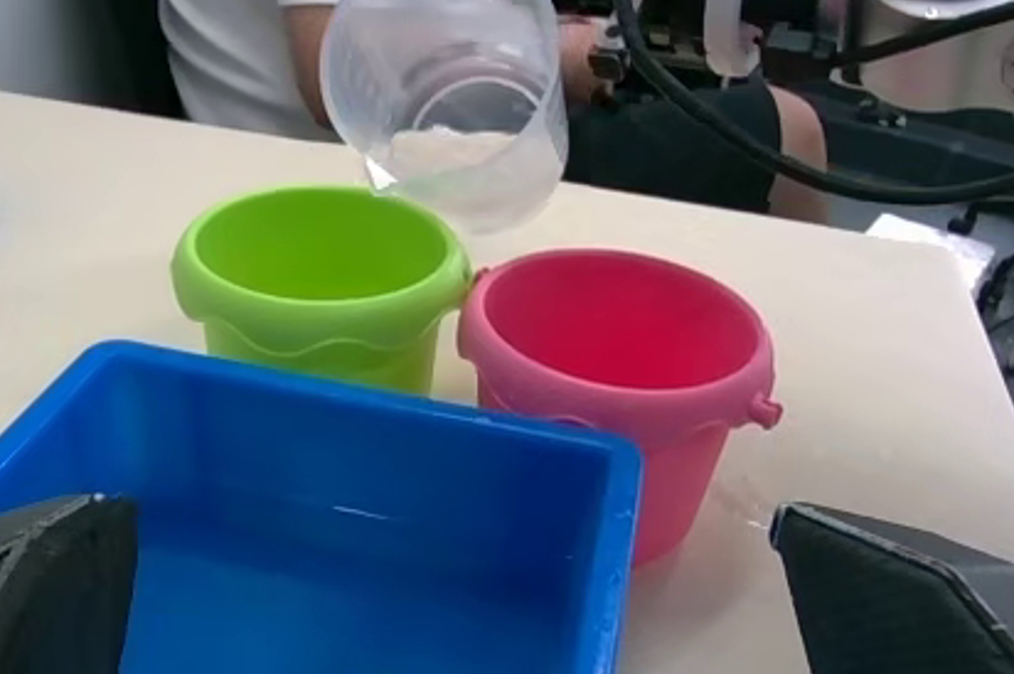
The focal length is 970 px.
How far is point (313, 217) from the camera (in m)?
0.43
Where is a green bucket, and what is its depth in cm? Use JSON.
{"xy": [321, 276], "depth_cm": 43.8}
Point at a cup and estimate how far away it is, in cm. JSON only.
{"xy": [446, 72], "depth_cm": 41.4}
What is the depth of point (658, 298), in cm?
39.4
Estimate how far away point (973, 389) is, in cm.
52.0
